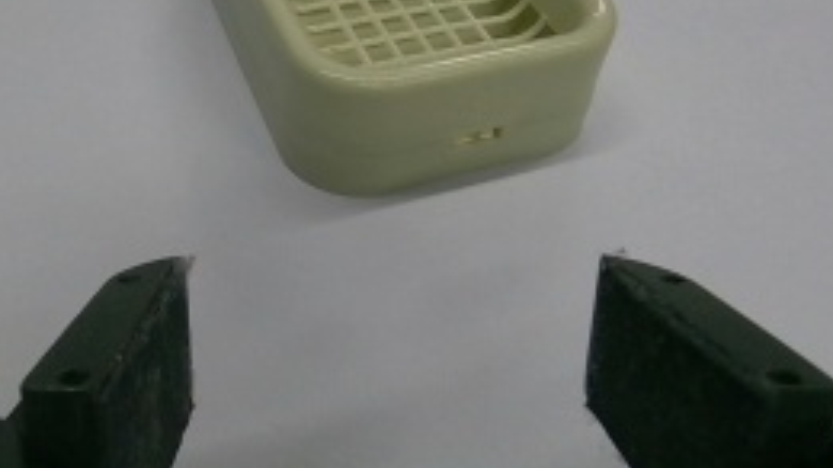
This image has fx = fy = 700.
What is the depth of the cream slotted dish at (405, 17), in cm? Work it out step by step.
True size ≈ 10.0 cm
Edges: (229, 38), (613, 38)
Size in the image = 613 − 229 = 384 px
Depth = focal length × true size / size in the image = 700 × 10.0 / 384 = 18.2 cm
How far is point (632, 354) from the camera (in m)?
0.090
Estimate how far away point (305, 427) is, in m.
0.136
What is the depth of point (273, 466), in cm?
13.2
